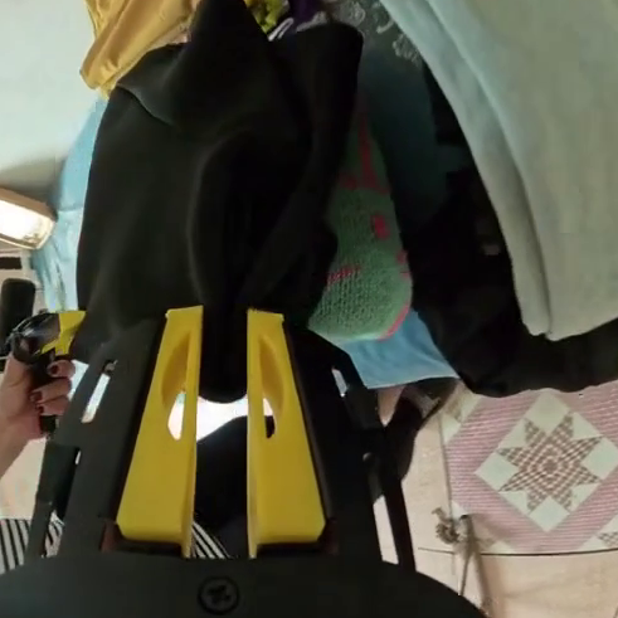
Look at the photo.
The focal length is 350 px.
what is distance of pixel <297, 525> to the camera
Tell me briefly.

The estimated depth of pixel <297, 525> from the camera is 6.1 cm.

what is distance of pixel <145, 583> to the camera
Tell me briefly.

The estimated depth of pixel <145, 583> from the camera is 4.0 cm.

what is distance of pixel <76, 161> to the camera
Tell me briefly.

The estimated depth of pixel <76, 161> from the camera is 118.1 cm.

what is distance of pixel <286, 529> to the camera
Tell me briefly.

The estimated depth of pixel <286, 529> from the camera is 6.0 cm.

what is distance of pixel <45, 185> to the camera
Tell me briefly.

The estimated depth of pixel <45, 185> from the camera is 127.6 cm.

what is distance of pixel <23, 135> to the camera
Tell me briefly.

The estimated depth of pixel <23, 135> from the camera is 92.7 cm.

